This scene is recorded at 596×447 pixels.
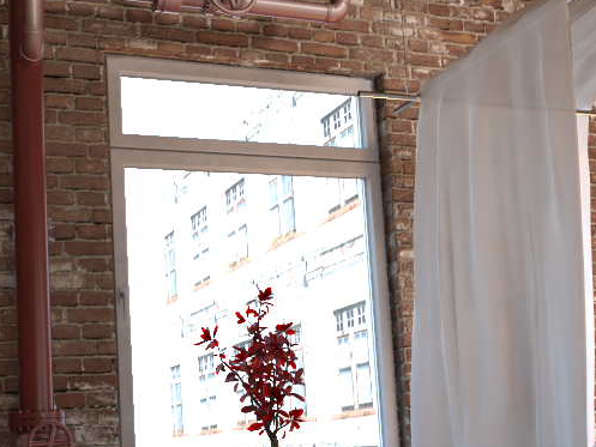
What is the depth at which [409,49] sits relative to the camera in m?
5.03

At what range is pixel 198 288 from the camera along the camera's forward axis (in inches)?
176

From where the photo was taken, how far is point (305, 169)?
188 inches

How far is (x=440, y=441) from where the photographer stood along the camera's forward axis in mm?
3107

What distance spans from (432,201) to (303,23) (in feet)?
6.04

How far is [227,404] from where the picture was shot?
4.40 m

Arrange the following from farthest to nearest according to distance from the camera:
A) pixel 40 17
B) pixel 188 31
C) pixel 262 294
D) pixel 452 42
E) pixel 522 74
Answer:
pixel 452 42, pixel 188 31, pixel 262 294, pixel 40 17, pixel 522 74

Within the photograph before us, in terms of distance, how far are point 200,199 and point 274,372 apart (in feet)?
2.82

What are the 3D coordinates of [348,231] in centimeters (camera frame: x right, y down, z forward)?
(23, 4, 480)

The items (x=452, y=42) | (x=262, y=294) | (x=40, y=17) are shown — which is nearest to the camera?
(x=40, y=17)

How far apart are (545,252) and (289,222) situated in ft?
6.72

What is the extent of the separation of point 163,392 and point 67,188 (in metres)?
0.91

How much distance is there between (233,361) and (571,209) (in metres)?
1.89

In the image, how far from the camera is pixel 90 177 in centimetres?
430

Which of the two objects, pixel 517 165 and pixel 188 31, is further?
pixel 188 31

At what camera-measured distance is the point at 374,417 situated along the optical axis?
15.3 ft

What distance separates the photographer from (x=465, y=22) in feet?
17.0

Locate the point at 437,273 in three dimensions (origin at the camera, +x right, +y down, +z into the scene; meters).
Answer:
(0.42, 0.15, 3.18)

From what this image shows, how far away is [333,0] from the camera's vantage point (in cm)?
447

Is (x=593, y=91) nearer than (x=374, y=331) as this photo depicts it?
Yes

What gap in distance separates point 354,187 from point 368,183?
0.07 meters

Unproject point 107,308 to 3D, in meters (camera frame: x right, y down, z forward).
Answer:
(-0.75, 0.34, 4.20)

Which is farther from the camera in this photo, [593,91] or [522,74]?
[593,91]
